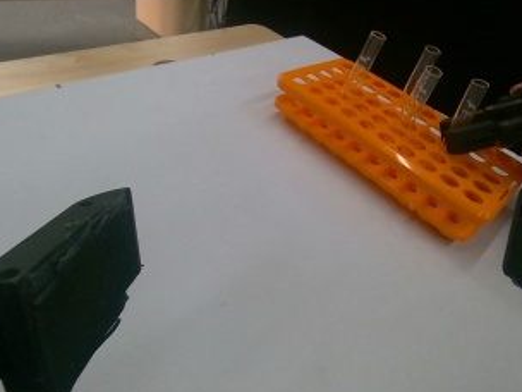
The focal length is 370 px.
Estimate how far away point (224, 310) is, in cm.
23.4
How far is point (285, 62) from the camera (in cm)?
52.6
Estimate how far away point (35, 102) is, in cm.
33.9
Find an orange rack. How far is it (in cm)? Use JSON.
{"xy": [457, 189], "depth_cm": 30.5}
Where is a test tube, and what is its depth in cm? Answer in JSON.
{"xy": [478, 88], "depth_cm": 30.9}
